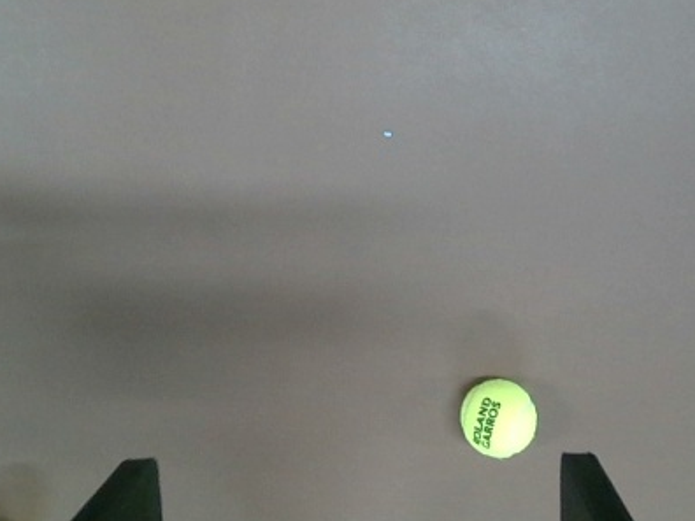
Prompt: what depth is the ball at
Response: 0.589 meters

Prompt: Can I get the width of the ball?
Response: 0.068 meters

